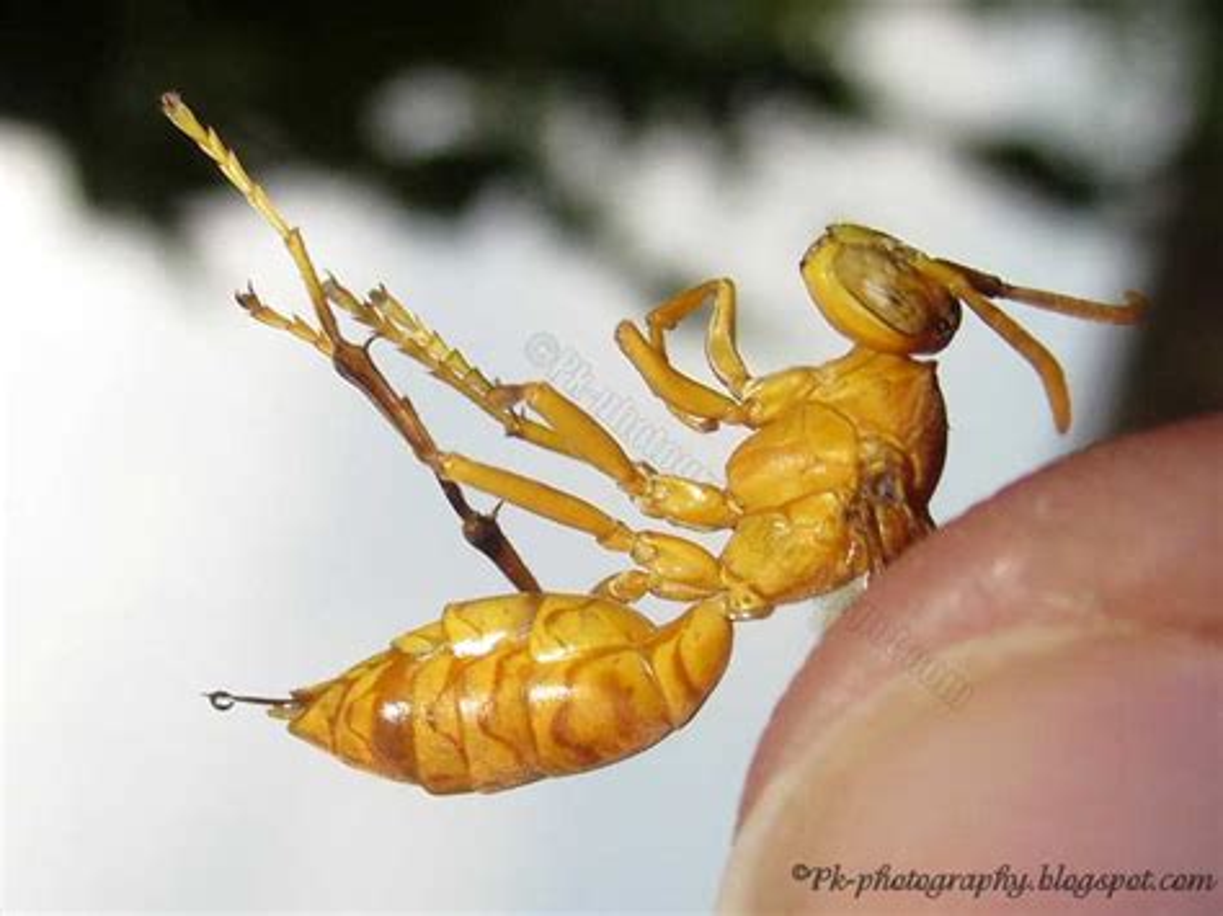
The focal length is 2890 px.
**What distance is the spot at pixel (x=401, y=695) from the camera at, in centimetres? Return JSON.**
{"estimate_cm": 6.7}

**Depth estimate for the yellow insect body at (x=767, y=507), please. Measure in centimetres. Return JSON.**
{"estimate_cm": 7.1}

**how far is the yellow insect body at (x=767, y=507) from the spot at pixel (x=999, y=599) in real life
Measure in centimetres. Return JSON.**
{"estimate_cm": 0.7}

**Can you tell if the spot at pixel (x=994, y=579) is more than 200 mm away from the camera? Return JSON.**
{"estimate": false}

